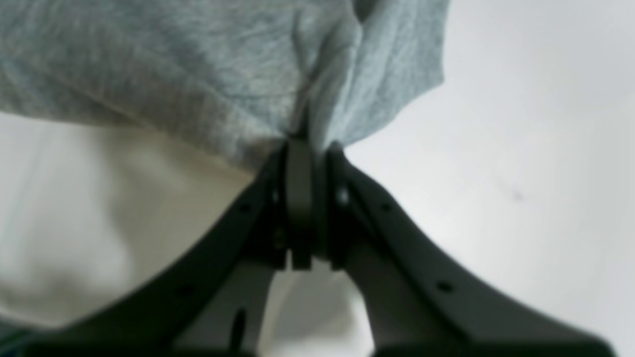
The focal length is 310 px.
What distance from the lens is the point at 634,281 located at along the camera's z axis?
12.7cm

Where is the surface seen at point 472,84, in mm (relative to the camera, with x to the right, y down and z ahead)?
(62, -38, 123)

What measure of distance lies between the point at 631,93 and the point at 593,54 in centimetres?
2.4

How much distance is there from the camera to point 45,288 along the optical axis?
10.9cm

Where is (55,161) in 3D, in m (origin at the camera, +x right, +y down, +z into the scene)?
(-0.095, -0.006, 0.110)

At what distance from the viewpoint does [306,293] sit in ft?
0.381

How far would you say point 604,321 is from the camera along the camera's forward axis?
4.93 inches

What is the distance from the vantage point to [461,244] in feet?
0.398

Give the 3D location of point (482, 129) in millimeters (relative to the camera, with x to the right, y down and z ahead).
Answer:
(66, -20, 123)

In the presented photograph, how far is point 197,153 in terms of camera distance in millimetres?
109

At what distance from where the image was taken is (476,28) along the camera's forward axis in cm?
12.4

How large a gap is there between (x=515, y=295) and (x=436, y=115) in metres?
0.079

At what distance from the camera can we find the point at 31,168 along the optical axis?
11.0cm

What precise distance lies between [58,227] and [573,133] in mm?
203

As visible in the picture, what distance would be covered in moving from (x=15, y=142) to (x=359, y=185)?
12.4 centimetres

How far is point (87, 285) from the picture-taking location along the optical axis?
0.362 ft

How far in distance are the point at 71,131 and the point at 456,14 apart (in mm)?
153

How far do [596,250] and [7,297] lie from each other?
0.227 m
